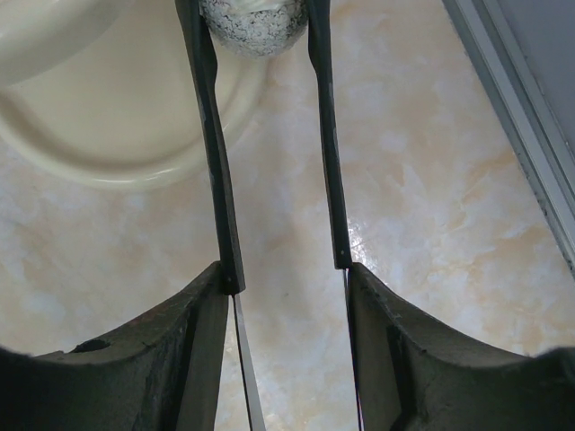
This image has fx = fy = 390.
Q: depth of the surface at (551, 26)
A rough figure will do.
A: 0.24 m.
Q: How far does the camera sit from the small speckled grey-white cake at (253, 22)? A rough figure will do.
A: 0.13 m.
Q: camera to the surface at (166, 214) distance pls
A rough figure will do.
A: 0.23 m.
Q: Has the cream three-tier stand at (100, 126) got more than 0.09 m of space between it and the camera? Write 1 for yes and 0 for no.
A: 1
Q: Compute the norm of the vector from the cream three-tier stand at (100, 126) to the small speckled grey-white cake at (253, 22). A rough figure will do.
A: 0.14 m.
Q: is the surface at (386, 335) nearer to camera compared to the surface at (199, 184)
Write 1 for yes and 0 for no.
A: 1
